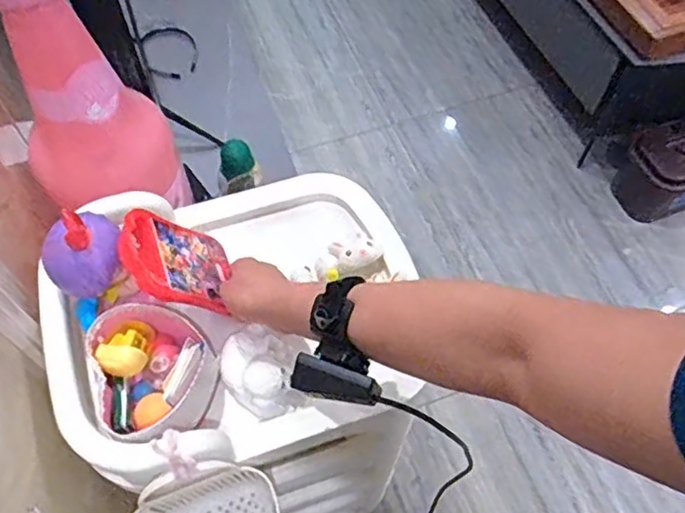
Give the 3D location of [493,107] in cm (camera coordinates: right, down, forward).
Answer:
(46.4, -45.6, 192.6)

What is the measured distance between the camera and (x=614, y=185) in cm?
169.1

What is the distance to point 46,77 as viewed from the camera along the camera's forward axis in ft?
2.136

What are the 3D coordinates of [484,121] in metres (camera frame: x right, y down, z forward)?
(0.430, -0.407, 1.900)

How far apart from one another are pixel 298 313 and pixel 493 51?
1779 mm

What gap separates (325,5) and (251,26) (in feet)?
0.888

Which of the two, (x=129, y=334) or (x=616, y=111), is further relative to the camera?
(x=616, y=111)

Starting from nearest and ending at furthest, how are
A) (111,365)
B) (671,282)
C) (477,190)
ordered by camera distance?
(111,365)
(671,282)
(477,190)

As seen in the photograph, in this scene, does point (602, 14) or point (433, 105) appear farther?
point (433, 105)

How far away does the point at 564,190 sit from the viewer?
5.696 feet

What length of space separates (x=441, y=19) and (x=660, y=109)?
0.820 meters

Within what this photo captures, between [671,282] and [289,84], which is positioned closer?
[671,282]

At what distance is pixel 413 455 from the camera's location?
54.84 inches

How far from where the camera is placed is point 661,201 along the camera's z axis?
163.9 cm

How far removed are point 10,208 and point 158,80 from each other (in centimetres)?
75.0

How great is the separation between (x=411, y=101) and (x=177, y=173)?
1215 mm

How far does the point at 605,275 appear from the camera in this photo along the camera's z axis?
162.0cm

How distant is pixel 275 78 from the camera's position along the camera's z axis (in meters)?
1.995

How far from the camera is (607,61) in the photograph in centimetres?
156.1

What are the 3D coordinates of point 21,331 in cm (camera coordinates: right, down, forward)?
(-29.1, 6.8, 57.0)

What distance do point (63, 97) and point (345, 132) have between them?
1.319 m

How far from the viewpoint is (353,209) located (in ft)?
2.398

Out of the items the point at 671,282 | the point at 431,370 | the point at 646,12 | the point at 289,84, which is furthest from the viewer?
the point at 289,84
